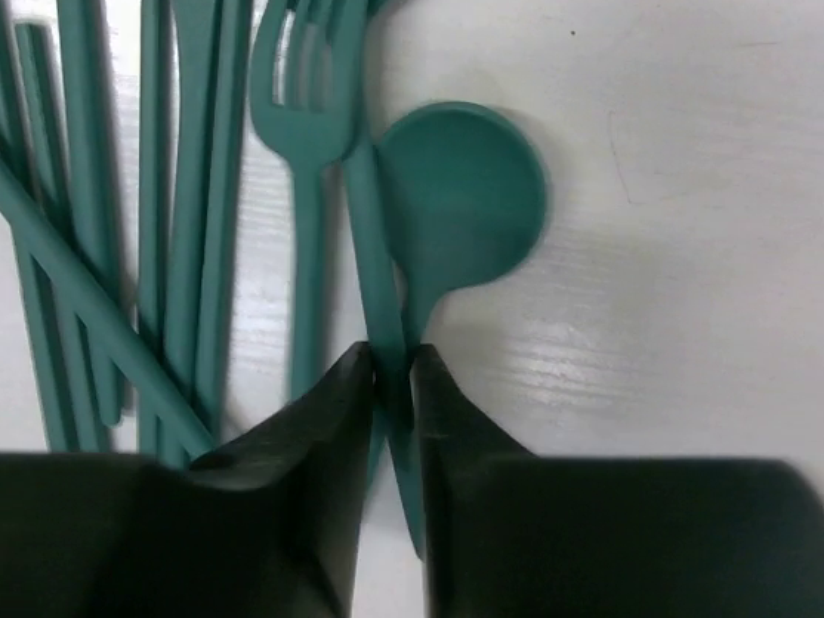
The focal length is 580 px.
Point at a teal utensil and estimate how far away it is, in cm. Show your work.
Pixel: (463, 184)
Opposite edges: (386, 233), (547, 204)
Size in the image = √((547 - 386)² + (233 - 204)²) = 164 px
Physical size ≈ 3.8 cm
Depth = focal length · physical size / size in the image = 580 · 3.8 / 164 = 13.4 cm
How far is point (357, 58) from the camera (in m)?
0.123
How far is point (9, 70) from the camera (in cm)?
13.1
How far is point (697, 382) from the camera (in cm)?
15.2
